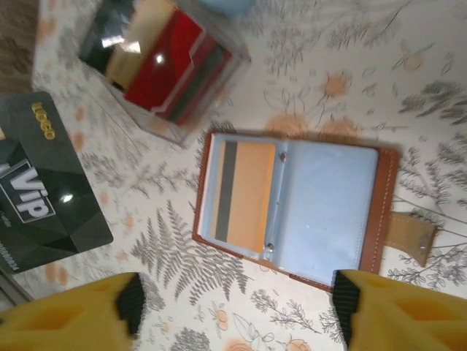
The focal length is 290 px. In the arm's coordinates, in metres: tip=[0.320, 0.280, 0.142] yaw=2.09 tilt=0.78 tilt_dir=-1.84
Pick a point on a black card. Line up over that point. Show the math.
Black card: at (44, 186)
Going straight down, the gripper lands at: (339, 238)
Offset right in the image ≈ -0.094 m
Offset up in the image ≈ 0.035 m
Image right, in the arm's axes = (cos(yaw), sin(yaw)) = (cos(2.09), sin(2.09)) = (-0.496, 0.868)
Image up, in the arm's axes = (-sin(yaw), cos(yaw)) = (-0.868, -0.496)
Move = offset right × image right + offset up × image up = -0.094 × (-0.496, 0.868) + 0.035 × (-0.868, -0.496) = (0.016, -0.099) m
New position = tip + move = (0.320, 0.280) + (0.016, -0.099) = (0.336, 0.181) m
Distance to move = √(0.016² + (-0.099)²) = 0.100 m
Lined up already (within 0.02 m)? 0.100 ≥ 0.02, so no
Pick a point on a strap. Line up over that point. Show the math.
Strap: at (409, 235)
Going straight down, the gripper lands at: (339, 238)
Offset right in the image ≈ 0.040 m
Offset up in the image ≈ 0.004 m
Image right, in the arm's axes = (cos(yaw), sin(yaw)) = (cos(2.09), sin(2.09)) = (-0.496, 0.868)
Image up, in the arm's axes = (-sin(yaw), cos(yaw)) = (-0.868, -0.496)
Move = offset right × image right + offset up × image up = 0.040 × (-0.496, 0.868) + 0.004 × (-0.868, -0.496) = (-0.023, 0.033) m
New position = tip + move = (0.320, 0.280) + (-0.023, 0.033) = (0.297, 0.313) m
Distance to move = √((-0.023)² + 0.033²) = 0.040 m
Lined up already (within 0.02 m)? 0.040 ≥ 0.02, so no
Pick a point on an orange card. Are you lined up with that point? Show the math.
Orange card: at (244, 194)
Going straight down, the gripper lands at: (339, 238)
Offset right in the image ≈ -0.073 m
Offset up in the image ≈ 0.032 m
Image right, in the arm's axes = (cos(yaw), sin(yaw)) = (cos(2.09), sin(2.09)) = (-0.496, 0.868)
Image up, in the arm's axes = (-sin(yaw), cos(yaw)) = (-0.868, -0.496)
Move = offset right × image right + offset up × image up = -0.073 × (-0.496, 0.868) + 0.032 × (-0.868, -0.496) = (0.008, -0.079) m
New position = tip + move = (0.320, 0.280) + (0.008, -0.079) = (0.328, 0.201) m
Distance to move = √(0.008² + (-0.079)²) = 0.079 m
Lined up (within 0.02 m)? 0.079 ≥ 0.02, so no
